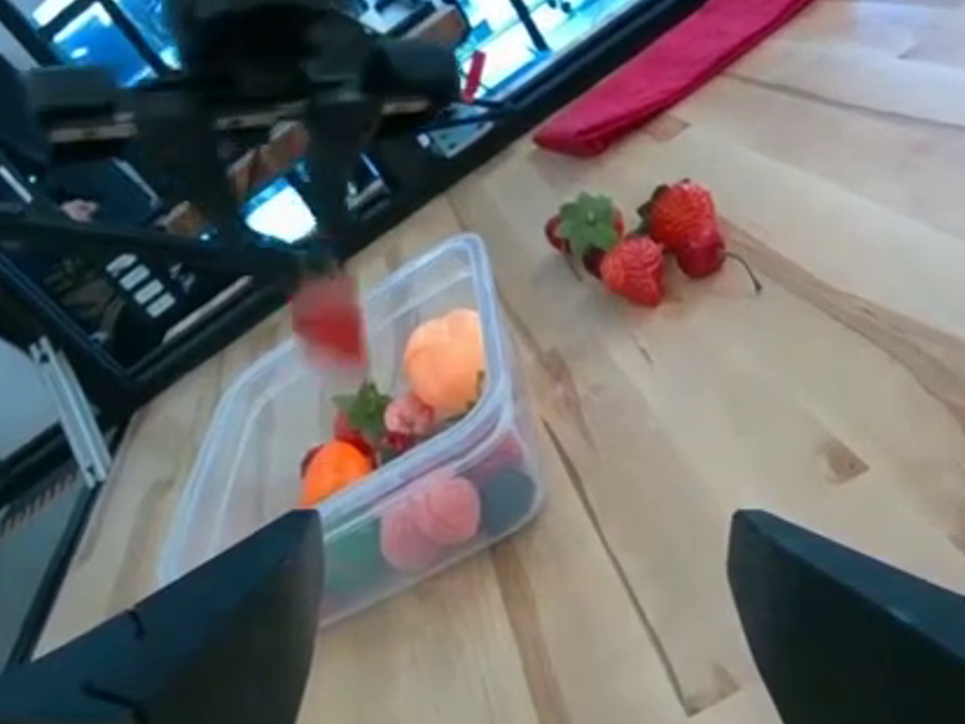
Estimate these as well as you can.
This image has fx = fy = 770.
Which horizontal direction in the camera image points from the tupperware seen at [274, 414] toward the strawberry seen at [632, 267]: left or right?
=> right
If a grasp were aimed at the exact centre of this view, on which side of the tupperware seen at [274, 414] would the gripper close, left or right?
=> right
